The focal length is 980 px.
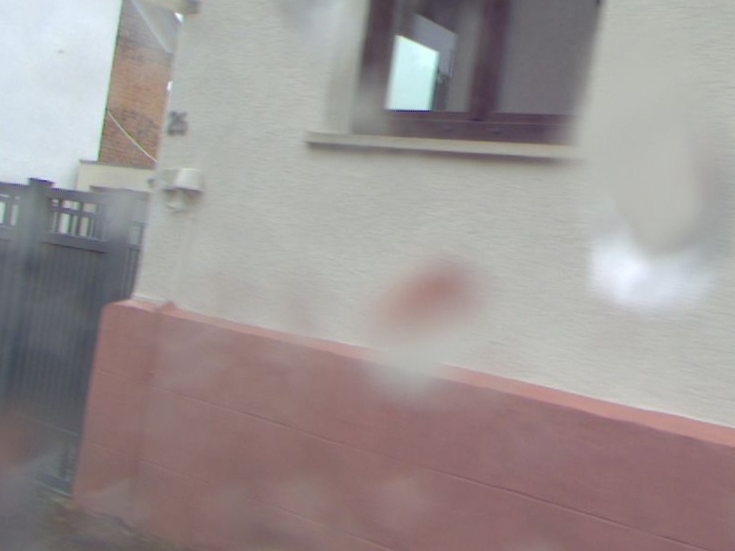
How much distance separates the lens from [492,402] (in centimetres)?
380

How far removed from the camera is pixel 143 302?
11.7 meters

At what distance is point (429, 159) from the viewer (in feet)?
14.1

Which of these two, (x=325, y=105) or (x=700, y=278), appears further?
(x=325, y=105)

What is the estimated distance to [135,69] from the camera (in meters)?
20.9

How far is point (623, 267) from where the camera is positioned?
362cm

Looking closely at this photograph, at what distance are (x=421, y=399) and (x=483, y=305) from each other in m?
0.44

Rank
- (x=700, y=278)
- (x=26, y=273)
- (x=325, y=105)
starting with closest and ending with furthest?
(x=700, y=278) → (x=325, y=105) → (x=26, y=273)

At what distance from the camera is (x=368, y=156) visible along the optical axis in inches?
180

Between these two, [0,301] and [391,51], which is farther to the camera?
[0,301]

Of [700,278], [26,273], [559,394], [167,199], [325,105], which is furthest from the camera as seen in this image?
[167,199]

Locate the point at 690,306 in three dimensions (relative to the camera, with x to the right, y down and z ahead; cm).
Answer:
(115, 11, 339)

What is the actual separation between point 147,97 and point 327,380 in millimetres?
17647

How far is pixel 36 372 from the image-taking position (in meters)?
6.13

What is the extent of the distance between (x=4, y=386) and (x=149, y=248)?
5463mm

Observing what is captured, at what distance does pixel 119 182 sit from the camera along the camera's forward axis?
1725 centimetres

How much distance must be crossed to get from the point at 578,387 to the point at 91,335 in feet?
10.2

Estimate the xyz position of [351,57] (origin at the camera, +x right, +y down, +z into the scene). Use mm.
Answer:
(-60, -1023, 4929)

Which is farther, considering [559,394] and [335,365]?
[335,365]

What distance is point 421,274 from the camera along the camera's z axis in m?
4.29

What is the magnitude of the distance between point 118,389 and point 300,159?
1580 millimetres

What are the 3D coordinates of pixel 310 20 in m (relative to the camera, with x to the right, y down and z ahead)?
(-0.26, -1.19, 4.97)

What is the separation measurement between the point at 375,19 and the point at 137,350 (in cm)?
205
